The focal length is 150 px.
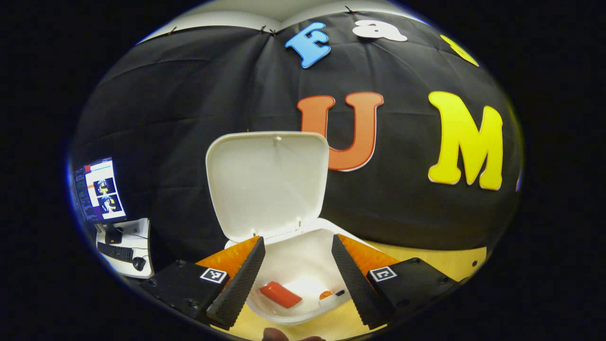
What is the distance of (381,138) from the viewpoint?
15.35 inches

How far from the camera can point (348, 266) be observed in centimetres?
8.8

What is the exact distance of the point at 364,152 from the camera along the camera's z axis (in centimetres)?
42.8

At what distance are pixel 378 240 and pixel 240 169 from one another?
0.55m

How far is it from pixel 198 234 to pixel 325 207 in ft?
2.15

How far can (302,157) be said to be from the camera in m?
0.22

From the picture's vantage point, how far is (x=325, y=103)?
0.47m

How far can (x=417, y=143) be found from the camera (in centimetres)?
32.7

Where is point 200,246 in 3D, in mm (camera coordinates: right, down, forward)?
(-553, 446, 595)

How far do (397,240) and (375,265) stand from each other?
1.605 feet

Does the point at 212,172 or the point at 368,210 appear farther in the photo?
the point at 368,210

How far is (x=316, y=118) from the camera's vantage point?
0.49m

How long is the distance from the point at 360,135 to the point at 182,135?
685mm

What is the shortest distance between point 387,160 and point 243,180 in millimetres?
389

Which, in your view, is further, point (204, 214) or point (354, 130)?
point (204, 214)

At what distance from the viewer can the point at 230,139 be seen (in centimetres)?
15.3

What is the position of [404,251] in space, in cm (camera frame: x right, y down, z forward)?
(38.9, 33.1, 40.8)

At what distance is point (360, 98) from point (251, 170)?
0.42m

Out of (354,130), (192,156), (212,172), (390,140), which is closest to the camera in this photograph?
(212,172)

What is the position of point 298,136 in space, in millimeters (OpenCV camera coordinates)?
(-6, -60, 203)

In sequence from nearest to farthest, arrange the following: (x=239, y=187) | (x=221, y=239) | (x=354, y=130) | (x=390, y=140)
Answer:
(x=239, y=187) < (x=390, y=140) < (x=354, y=130) < (x=221, y=239)

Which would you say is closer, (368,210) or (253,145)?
(253,145)

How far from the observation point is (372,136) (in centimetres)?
40.4
